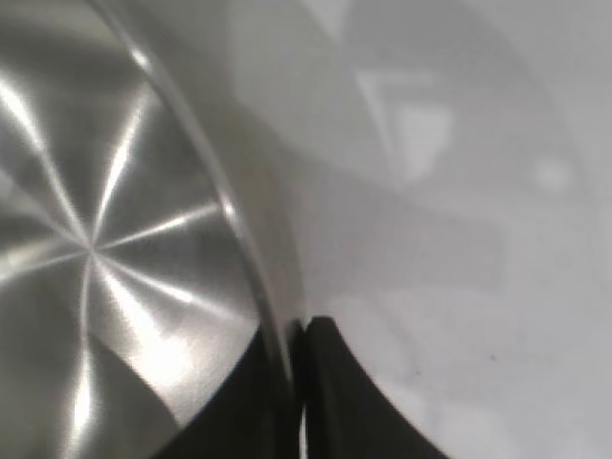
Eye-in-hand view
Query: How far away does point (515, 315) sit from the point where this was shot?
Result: roughly 11.7 centimeters
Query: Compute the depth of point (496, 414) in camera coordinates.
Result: roughly 12.2 centimeters
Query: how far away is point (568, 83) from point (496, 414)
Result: roughly 6.8 centimeters
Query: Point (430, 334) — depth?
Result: roughly 12.4 centimeters
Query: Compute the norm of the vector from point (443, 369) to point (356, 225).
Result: roughly 3.6 centimeters
